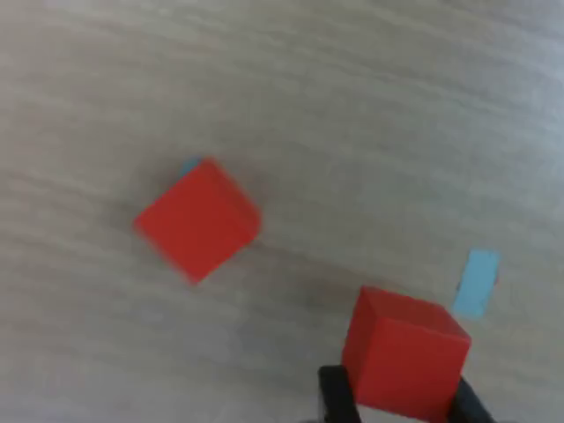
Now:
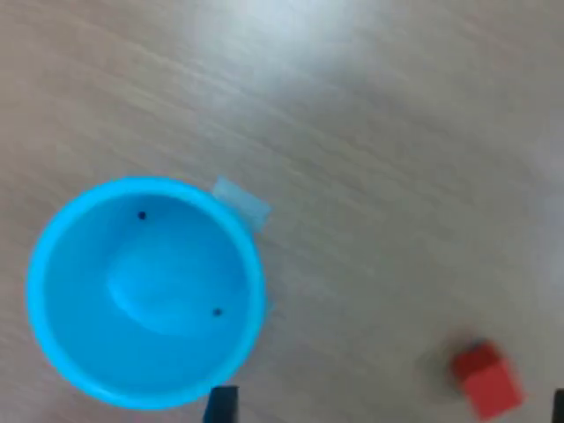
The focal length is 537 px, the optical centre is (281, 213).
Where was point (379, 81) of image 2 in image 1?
out of view
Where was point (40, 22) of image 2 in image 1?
out of view
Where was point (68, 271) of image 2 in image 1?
out of view
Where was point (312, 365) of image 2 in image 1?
out of view
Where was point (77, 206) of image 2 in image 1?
out of view
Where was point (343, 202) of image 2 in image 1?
out of view
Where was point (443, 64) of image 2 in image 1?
out of view
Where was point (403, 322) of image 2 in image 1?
[54, 159]
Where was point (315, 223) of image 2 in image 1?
out of view
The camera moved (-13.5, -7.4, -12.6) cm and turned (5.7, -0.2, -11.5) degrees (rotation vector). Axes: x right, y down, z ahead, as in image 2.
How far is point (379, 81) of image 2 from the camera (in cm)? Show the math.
Same point in image 1: out of view, so can't triangulate
Estimated depth ≈ 28.5 cm
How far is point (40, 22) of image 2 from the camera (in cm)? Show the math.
Same point in image 1: out of view, so can't triangulate
Estimated depth ≈ 28.7 cm
